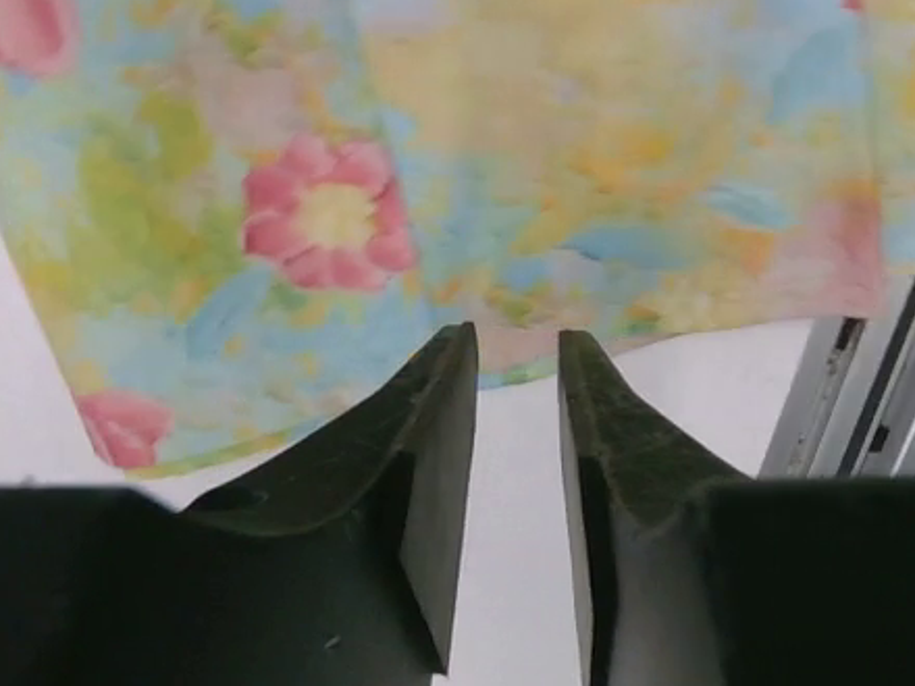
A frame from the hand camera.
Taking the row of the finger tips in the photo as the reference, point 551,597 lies below it.
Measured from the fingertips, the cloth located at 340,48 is 9 cm away.
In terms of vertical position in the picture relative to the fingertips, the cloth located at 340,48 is further up.
